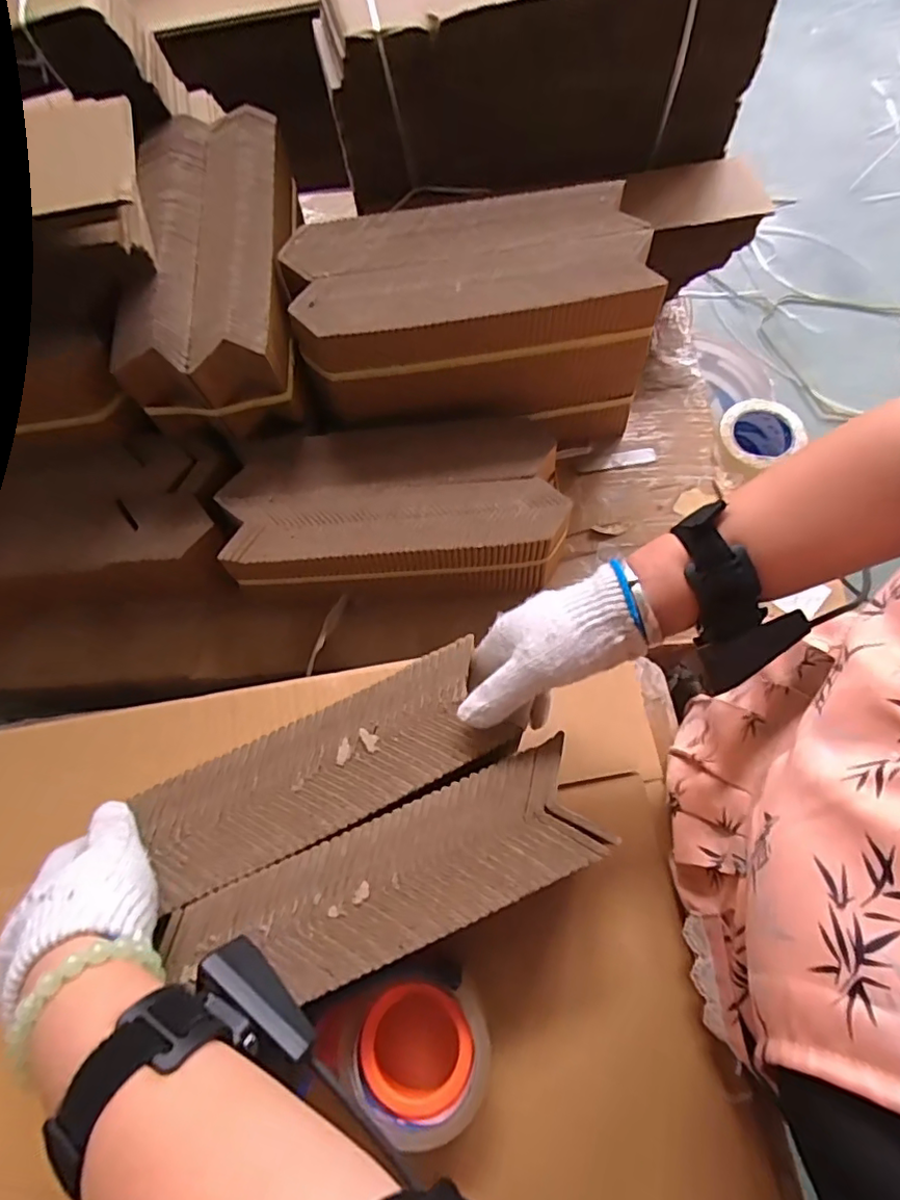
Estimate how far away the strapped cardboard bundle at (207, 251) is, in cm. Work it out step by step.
Edges: (234, 109), (244, 436)
Physical span: about 35.0 cm
Apparent span = sqrt((244 - 234)^2 + (436 - 109)^2) = 327 px
Focal length: about 580 px
Depth = focal length * physical span / apparent span = 580 * 35.0 / 327 = 62.1 cm
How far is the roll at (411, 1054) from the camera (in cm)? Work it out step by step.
Edges: (412, 975), (412, 1154)
Physical span: about 11.9 cm
Apparent span = 1154 - 975 = 179 px
Depth = focal length * physical span / apparent span = 580 * 11.9 / 179 = 38.6 cm
